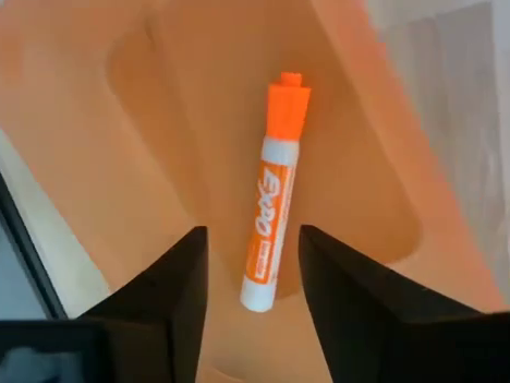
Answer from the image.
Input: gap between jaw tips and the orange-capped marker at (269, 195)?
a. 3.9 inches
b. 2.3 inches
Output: b
